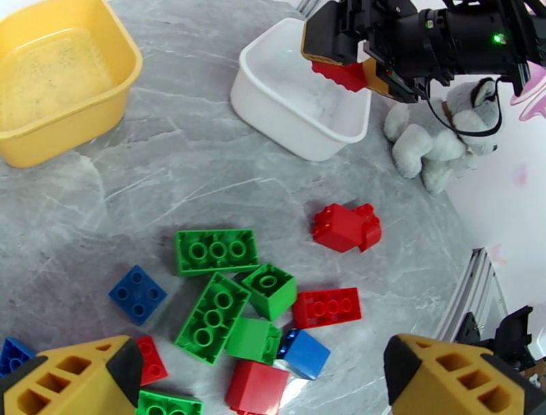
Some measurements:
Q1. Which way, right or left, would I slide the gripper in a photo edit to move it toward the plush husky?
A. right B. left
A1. A

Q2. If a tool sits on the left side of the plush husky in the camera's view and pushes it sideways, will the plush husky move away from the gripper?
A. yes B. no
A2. A

